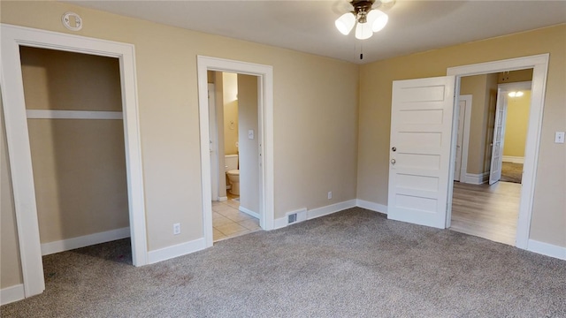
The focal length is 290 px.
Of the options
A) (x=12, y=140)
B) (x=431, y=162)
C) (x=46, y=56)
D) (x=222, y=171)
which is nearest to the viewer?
(x=12, y=140)

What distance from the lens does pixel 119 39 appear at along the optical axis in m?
2.56

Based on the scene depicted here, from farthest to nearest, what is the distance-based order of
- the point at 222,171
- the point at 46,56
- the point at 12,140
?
the point at 222,171, the point at 46,56, the point at 12,140

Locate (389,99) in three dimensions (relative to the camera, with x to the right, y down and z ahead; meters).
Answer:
(1.60, -0.89, 4.31)

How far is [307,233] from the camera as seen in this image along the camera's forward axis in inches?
145

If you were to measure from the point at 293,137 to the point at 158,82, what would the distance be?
1.81 meters

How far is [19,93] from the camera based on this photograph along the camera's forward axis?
218 centimetres

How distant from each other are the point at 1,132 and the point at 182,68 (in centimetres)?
151

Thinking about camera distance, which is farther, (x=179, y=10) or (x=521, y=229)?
(x=521, y=229)

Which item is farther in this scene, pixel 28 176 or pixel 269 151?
pixel 269 151

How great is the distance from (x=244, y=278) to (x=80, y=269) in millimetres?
1585

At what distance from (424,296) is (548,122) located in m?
2.26

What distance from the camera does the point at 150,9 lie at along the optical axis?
2406mm

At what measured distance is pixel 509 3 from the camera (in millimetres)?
2275

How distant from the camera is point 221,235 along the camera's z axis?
3.64m

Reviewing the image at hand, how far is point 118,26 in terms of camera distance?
2.54 meters

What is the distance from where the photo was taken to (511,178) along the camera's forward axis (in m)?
7.14

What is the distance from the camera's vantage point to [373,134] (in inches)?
180

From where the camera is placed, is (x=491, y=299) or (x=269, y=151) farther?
(x=269, y=151)

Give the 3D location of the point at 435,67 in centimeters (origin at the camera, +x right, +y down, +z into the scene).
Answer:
(200, -120, 377)

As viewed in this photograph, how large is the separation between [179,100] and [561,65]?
3836mm

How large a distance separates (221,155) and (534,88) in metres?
4.43

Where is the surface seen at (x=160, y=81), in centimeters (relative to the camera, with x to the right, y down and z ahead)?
(-119, -75, 280)
